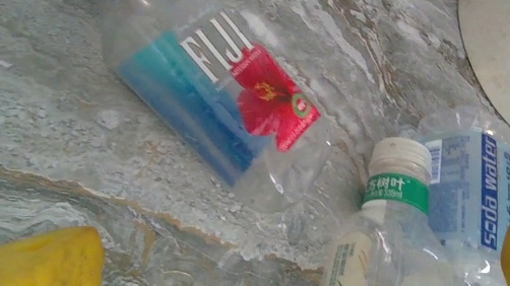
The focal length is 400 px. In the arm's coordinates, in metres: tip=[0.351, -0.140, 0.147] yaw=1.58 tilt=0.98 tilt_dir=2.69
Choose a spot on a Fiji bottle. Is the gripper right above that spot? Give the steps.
Fiji bottle: at (209, 92)
Where the gripper would land: (153, 256)
Gap right in the image ≈ 0.002 m
Gap up in the image ≈ 0.068 m
Image right, in the arm's axes = (cos(yaw), sin(yaw)) = (cos(1.58), sin(1.58)) = (-0.009, 1.000)
Image up, in the arm's axes = (-sin(yaw), cos(yaw)) = (-1.000, -0.009)
Move = gap right × image right + gap up × image up = 0.002 × (-0.009, 1.000) + 0.068 × (-1.000, -0.009) = (-0.068, 0.001) m
Goal = tip + move = (0.351, -0.140) + (-0.068, 0.001) = (0.283, -0.139) m
Distance to move = √((-0.068)² + 0.001²) = 0.068 m
Lined up (within 0.02 m)? 0.068 ≥ 0.02, so no
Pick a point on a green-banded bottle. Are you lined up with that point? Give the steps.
Green-banded bottle: at (387, 260)
Where the gripper would land: (153, 256)
Gap right in the image ≈ 0.108 m
Gap up in the image ≈ -0.002 m
Image right, in the arm's axes = (cos(yaw), sin(yaw)) = (cos(1.58), sin(1.58)) = (-0.009, 1.000)
Image up, in the arm's axes = (-sin(yaw), cos(yaw)) = (-1.000, -0.009)
Move = gap right × image right + gap up × image up = 0.108 × (-0.009, 1.000) + (-0.002) × (-1.000, -0.009) = (0.001, 0.108) m
Goal = tip + move = (0.351, -0.140) + (0.001, 0.108) = (0.352, -0.032) m
Distance to move = √(0.001² + 0.108²) = 0.108 m
Lined up (within 0.02 m)? 0.108 ≥ 0.02, so no
